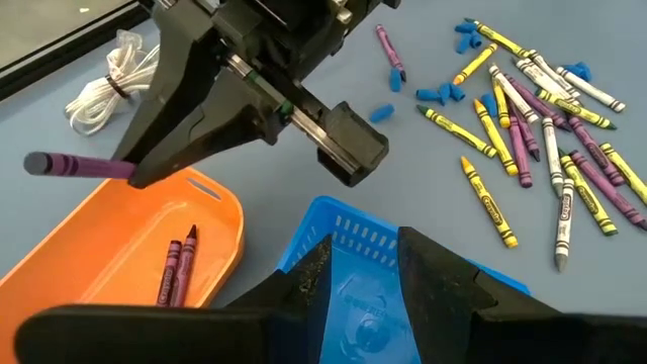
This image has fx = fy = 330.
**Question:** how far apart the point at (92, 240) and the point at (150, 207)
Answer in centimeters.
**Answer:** approximately 4.6 centimeters

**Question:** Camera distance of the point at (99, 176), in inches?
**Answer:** approximately 5.4 inches

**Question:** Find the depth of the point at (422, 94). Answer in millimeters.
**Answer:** approximately 344 millimeters

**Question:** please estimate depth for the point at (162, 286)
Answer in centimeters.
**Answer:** approximately 24.1 centimeters

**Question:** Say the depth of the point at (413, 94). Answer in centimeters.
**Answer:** approximately 35.3 centimeters

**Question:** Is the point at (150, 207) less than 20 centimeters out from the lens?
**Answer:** no

